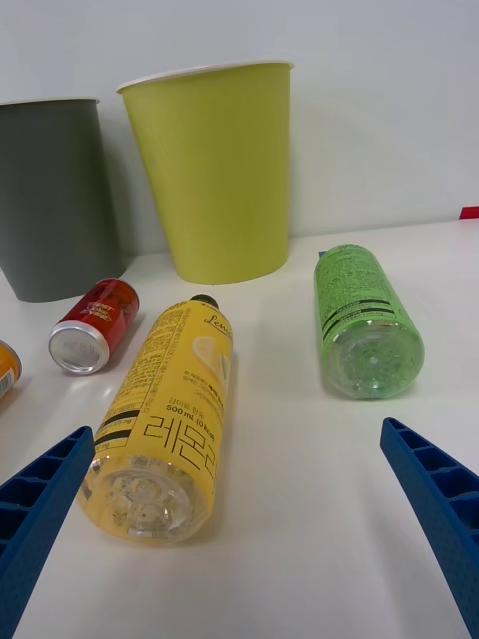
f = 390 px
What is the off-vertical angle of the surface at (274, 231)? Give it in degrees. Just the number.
3
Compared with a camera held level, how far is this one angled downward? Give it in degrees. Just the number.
27
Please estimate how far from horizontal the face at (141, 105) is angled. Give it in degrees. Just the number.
81
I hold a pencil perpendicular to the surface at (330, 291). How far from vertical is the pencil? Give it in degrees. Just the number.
42
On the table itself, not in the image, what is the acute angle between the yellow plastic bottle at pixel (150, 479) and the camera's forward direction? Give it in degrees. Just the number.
12
